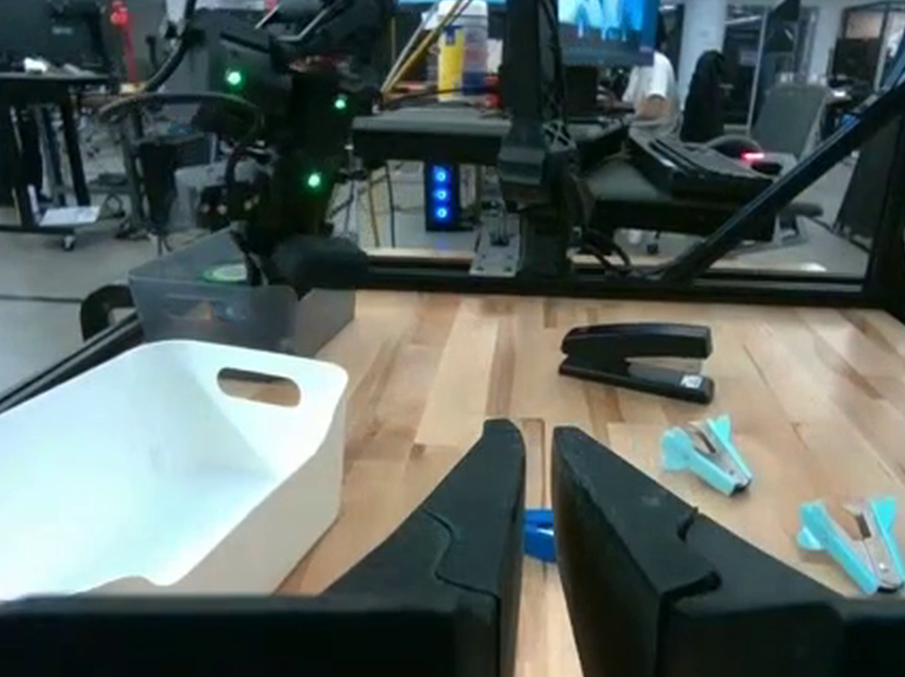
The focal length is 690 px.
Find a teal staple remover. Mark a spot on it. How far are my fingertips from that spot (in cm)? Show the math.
Where the fingertips would meet: pixel (538, 455), depth ≈ 11.0 cm
Teal staple remover: pixel (867, 558), depth ≈ 36.3 cm
Forward = object depth − fingertip depth = 36.3 − 11.0 = 25.3 cm
Right of the fingertips ≈ 19.9 cm
Down from the fingertips ≈ 10.0 cm
Straight-line distance = √(forward² + right² + down²) = √(25.3² + 19.9² + 10.0²) = 33.7 cm
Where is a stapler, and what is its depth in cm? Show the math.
Pixel: (603, 348)
Edge pixels: (636, 387), (641, 323)
Apparent span = √((641 − 636)² + (387 − 323)²) = 64 px
Physical span ≈ 5.1 cm
Depth = focal length × physical span / apparent span = 690 × 5.1 / 64 = 55.0 cm
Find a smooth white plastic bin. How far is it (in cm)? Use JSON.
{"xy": [143, 486], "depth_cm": 38.7}
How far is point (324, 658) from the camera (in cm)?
3.6
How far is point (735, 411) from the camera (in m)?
0.515
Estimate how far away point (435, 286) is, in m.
0.750
